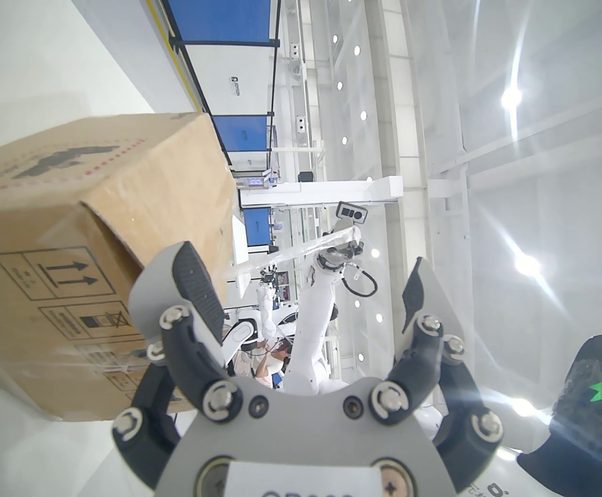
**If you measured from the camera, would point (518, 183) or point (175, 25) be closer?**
Looks like point (175, 25).

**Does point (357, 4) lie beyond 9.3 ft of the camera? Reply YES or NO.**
YES

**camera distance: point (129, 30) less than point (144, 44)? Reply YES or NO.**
YES

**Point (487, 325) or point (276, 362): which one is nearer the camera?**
Point (276, 362), I think.

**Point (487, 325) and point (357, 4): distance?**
It's about 23.9 ft.

